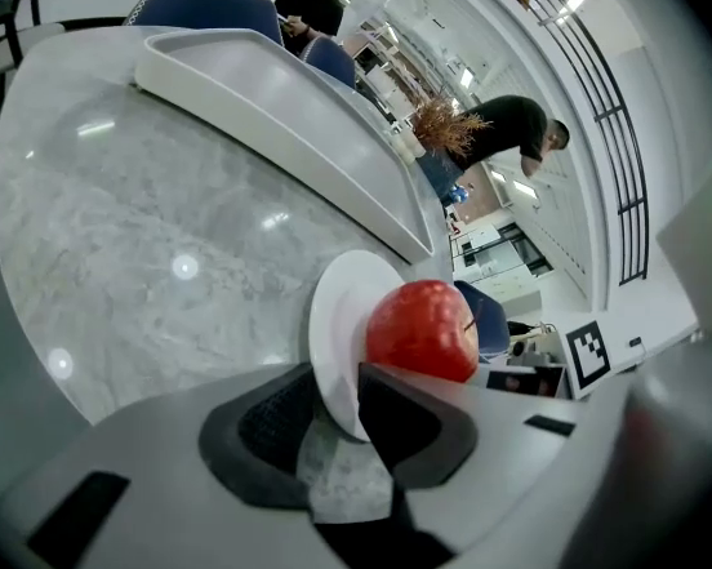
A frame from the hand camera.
Q: Estimate depth: the apple. (in inches)
A: It's roughly 4.4 inches from the lens.
Q: Camera distance of the plate at (333,320) (inches)?
A: Its depth is about 4.8 inches.
Q: What's the depth of point (355,390) in this frame (inches)?
A: About 4.6 inches.
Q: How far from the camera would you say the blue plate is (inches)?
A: I can't spot any blue plate.
